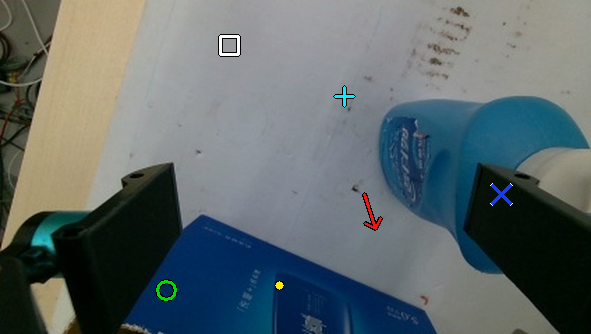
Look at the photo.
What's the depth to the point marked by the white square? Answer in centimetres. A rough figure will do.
About 28 centimetres
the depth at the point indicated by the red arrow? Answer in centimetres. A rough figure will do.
About 29 centimetres
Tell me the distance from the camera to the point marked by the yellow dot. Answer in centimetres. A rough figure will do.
About 24 centimetres
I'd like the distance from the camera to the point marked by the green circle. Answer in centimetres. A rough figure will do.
About 18 centimetres
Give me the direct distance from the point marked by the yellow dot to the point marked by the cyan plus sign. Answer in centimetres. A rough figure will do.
About 17 centimetres
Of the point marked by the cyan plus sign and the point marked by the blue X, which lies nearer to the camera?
The point marked by the blue X
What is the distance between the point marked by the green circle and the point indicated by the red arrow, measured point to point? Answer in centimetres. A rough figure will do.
About 19 centimetres
